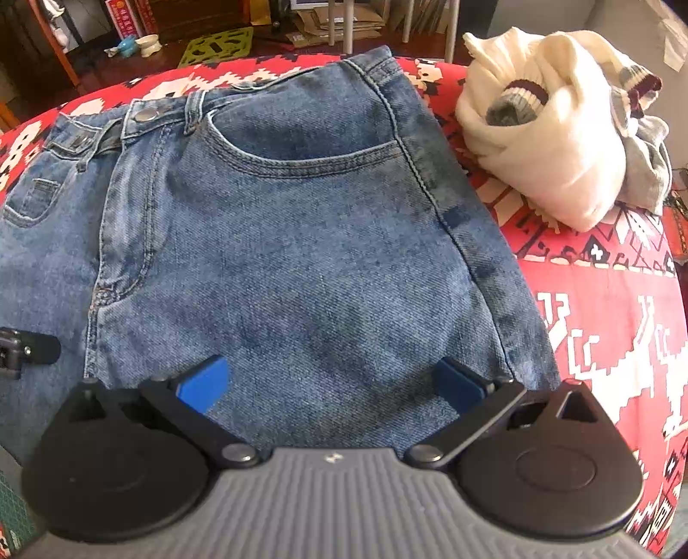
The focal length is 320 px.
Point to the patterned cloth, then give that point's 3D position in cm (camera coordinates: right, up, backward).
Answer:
(602,310), at (19.2, -1.9, -16.9)

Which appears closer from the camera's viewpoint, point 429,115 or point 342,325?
point 342,325

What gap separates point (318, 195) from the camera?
0.579ft

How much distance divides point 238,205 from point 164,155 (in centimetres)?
7.5

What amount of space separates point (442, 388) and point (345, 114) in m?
0.154

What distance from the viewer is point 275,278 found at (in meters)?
0.161

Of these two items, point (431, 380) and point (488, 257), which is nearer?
point (431, 380)

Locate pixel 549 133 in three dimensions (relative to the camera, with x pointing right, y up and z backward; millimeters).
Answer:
(121, 85, -135)

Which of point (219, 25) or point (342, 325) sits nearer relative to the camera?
point (342, 325)

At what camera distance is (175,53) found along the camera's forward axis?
109.4 centimetres

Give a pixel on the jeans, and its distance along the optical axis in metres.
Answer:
(280, 241), 0.168 metres

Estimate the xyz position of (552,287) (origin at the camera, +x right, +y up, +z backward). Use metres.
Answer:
(0.144, -0.002, -0.176)

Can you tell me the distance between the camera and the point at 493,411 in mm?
70

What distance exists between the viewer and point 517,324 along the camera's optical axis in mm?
157

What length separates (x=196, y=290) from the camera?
0.157 metres

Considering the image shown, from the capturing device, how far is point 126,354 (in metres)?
0.144

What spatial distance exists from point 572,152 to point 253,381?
21.6cm

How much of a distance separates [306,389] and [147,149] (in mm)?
192

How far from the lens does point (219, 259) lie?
16.4 centimetres
